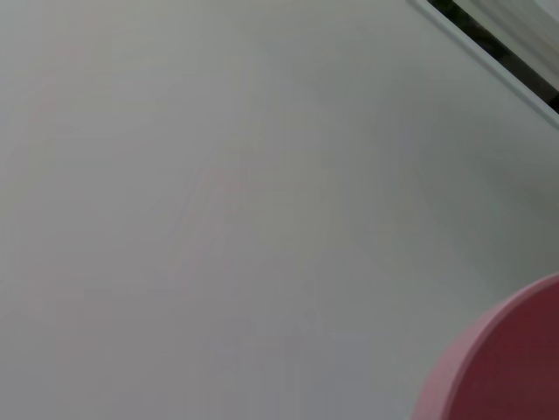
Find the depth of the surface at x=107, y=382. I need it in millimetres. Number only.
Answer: 378
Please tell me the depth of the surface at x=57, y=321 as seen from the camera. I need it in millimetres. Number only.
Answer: 387
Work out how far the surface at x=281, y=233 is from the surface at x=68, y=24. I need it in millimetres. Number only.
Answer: 325
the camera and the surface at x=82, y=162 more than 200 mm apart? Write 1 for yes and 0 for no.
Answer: 1
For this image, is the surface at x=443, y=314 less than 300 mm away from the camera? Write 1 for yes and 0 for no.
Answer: 0
